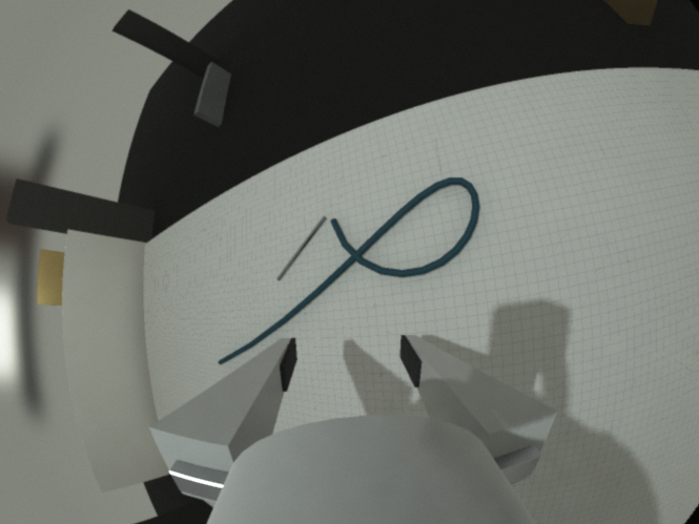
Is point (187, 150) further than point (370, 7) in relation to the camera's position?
Yes

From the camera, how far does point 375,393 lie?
211mm

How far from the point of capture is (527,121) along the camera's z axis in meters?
0.17

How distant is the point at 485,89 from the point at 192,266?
1.433 ft

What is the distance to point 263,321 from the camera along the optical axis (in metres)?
0.28

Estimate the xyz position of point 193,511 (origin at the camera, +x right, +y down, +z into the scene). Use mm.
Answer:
(-993, 1644, 999)

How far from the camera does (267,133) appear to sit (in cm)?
133.9

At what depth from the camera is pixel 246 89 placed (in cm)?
154.6

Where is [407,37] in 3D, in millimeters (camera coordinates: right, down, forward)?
(292, -1093, 974)

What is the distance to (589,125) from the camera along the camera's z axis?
0.459ft

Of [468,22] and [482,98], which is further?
[468,22]

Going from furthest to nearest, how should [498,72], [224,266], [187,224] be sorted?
[498,72] → [187,224] → [224,266]

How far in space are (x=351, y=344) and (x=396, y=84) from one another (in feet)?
3.76

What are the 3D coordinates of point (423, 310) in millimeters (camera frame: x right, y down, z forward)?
(57, 37, 201)

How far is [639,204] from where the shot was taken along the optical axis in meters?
0.12

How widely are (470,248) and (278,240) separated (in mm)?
191

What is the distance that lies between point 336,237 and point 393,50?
4.152ft

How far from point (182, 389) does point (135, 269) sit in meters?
0.32

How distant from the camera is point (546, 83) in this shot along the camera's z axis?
0.16 meters

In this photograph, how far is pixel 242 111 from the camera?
59.66 inches

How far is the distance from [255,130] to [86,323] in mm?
1380

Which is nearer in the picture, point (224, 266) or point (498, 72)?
point (224, 266)

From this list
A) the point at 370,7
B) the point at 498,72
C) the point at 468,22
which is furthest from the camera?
the point at 370,7
